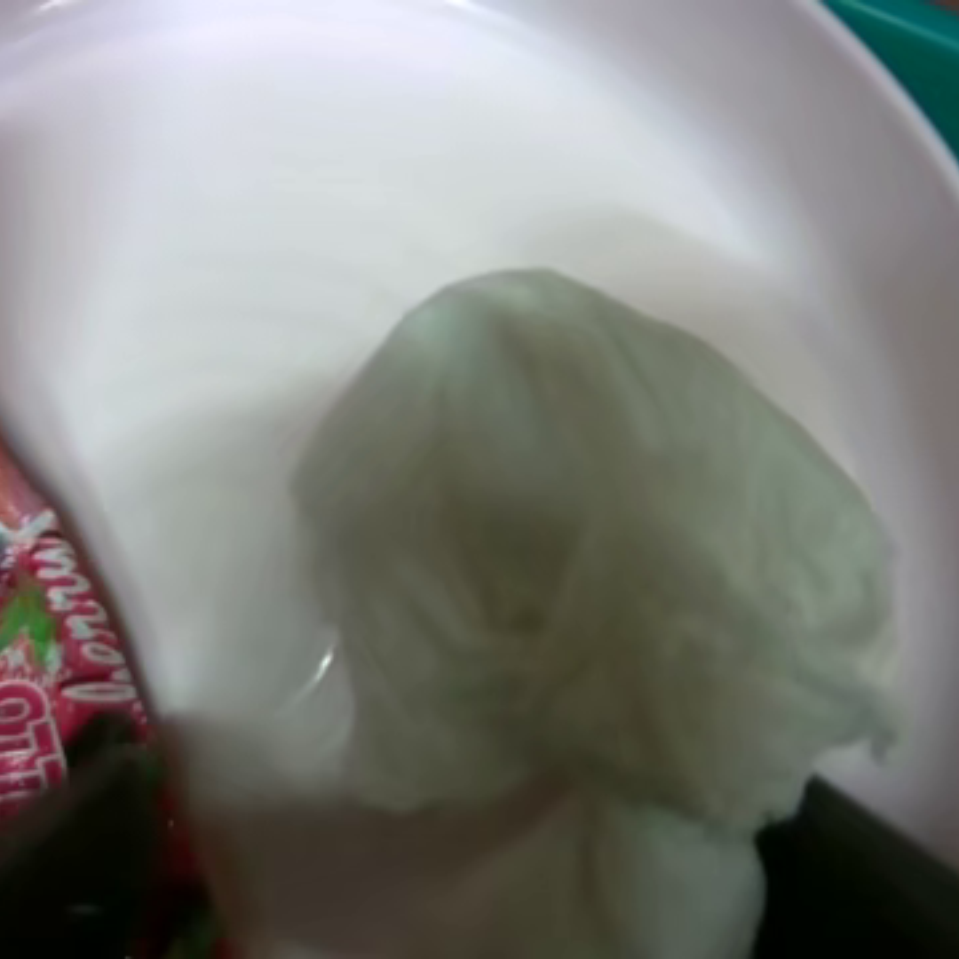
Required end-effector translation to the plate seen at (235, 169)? 2.5 cm left, 6.1 cm up and 4.1 cm forward
